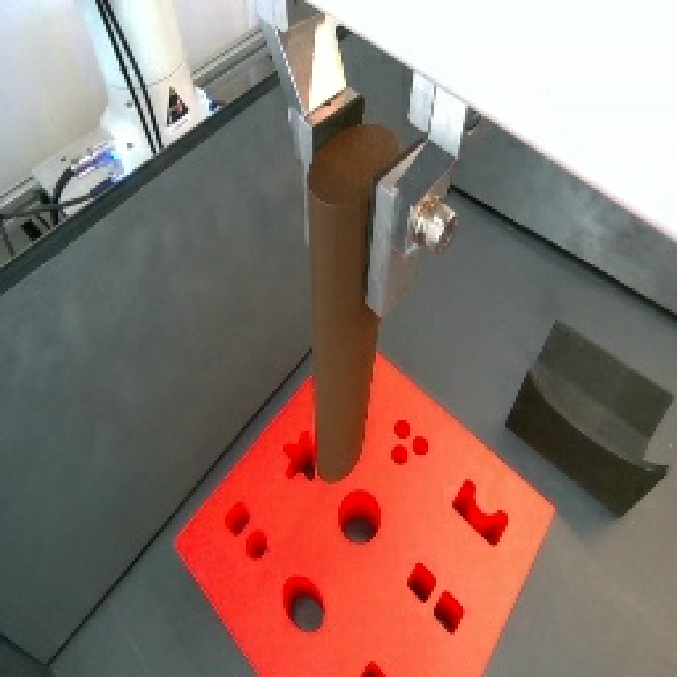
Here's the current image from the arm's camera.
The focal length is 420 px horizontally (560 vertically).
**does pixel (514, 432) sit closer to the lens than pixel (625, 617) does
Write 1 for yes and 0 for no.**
0

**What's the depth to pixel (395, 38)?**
85 mm

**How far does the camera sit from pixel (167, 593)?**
369 mm

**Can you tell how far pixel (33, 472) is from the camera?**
339 mm

